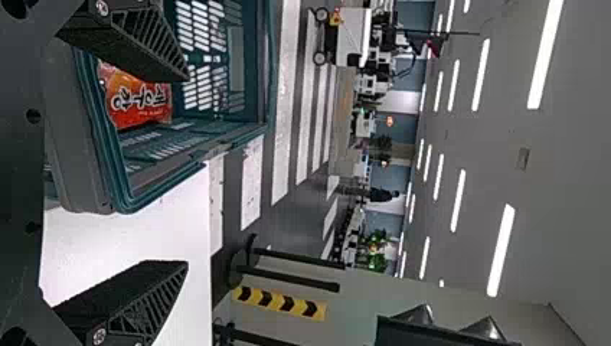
Estimate depth: the point at (467, 118). I need it in meters.
=> Maybe 6.23 m.
Measure how much further back the point at (532, 277) is relative to the point at (175, 90). I need it in meters.
=> Around 2.57 m deeper.
please estimate depth for the point at (456, 54)
I need it in meters.
=> Maybe 8.16 m.
Compute the depth of the point at (291, 309) in camera coordinates. I need it in meters.
=> Estimated at 2.49 m.
From where this photo was taken, how far away is the point at (376, 209) (meters)?
=> Roughly 13.10 m from the viewpoint.
Measure how far the point at (291, 309) and the point at (2, 186) are from each other. I need it in meters.
=> The distance is about 2.62 m.
